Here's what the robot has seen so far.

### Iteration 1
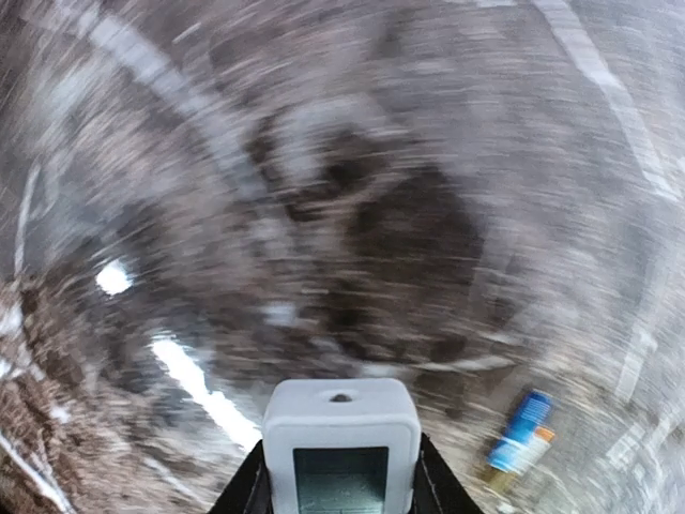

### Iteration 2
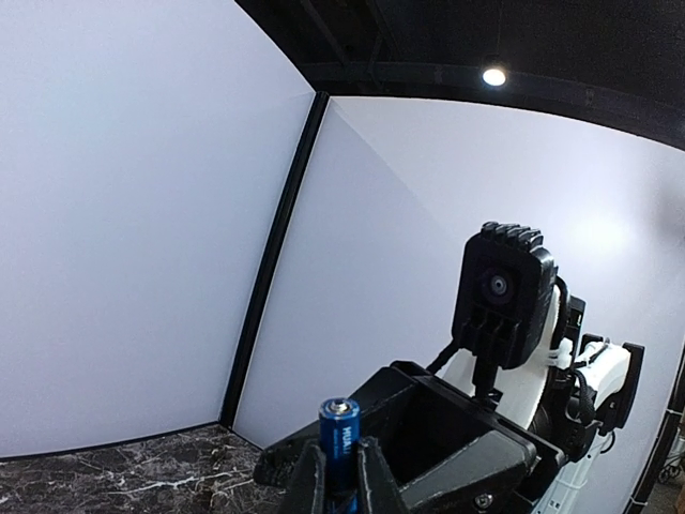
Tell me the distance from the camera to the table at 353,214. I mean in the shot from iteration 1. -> 124 millimeters.
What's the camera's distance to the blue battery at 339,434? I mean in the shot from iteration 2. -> I'd say 86 millimeters.
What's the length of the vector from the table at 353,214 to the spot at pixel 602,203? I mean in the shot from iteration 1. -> About 128 millimeters apart.
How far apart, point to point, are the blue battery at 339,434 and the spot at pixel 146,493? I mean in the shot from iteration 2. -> roughly 612 millimeters
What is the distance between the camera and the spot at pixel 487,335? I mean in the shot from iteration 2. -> It's 139 millimeters away.
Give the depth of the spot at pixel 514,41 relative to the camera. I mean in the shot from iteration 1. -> Roughly 127 millimeters.
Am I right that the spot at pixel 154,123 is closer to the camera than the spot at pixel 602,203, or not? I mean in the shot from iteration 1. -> Yep.
